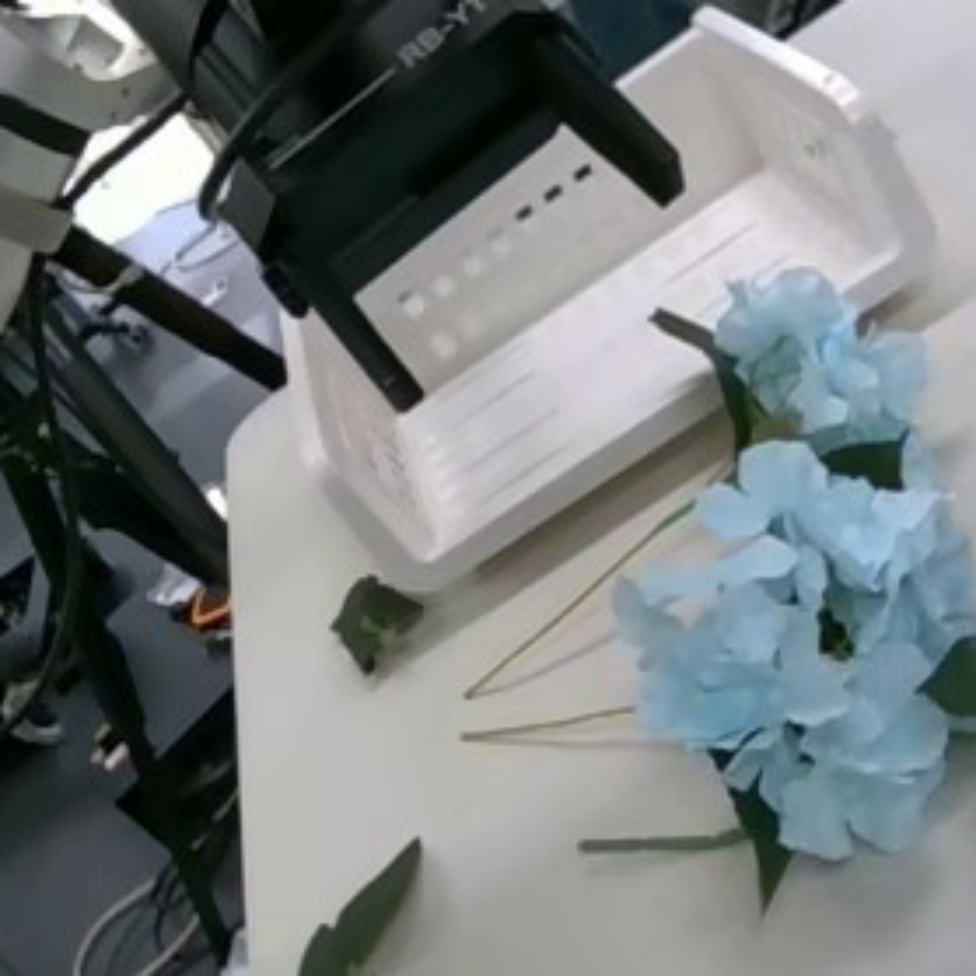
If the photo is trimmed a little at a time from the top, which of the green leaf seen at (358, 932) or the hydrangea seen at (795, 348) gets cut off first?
The hydrangea

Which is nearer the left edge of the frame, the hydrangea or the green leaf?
The green leaf

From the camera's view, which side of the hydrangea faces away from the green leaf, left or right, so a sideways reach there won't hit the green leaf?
Right

